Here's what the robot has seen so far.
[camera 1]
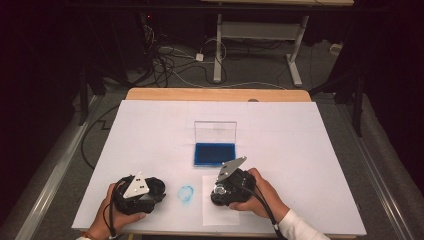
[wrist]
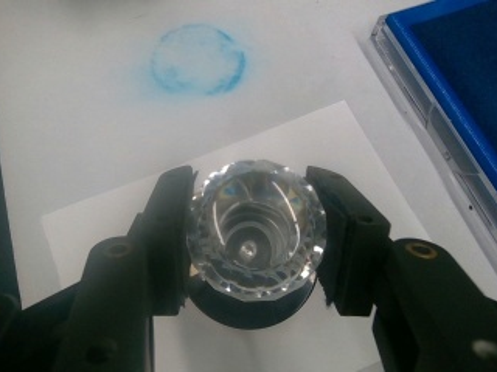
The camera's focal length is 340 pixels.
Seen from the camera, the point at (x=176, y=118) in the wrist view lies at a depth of 16.1 centimeters.
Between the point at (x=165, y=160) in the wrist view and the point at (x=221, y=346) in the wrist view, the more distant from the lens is the point at (x=165, y=160) in the wrist view.
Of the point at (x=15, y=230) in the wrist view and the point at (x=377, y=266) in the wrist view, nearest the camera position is the point at (x=377, y=266) in the wrist view.
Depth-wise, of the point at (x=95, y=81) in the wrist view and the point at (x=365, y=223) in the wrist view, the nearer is the point at (x=365, y=223) in the wrist view.
